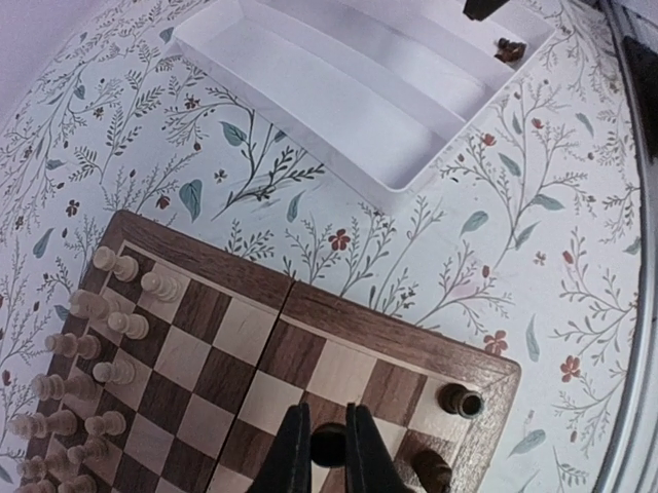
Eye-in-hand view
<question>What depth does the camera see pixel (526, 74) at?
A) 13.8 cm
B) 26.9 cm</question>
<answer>B) 26.9 cm</answer>
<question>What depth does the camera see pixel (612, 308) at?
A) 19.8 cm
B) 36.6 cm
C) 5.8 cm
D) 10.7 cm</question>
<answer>A) 19.8 cm</answer>
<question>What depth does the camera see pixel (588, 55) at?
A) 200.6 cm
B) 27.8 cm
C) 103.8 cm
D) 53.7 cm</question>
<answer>B) 27.8 cm</answer>
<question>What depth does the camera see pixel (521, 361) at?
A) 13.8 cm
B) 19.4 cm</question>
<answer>B) 19.4 cm</answer>
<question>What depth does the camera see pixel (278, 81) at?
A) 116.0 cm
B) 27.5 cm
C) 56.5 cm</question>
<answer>B) 27.5 cm</answer>
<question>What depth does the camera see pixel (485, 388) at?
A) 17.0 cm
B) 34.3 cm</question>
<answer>A) 17.0 cm</answer>
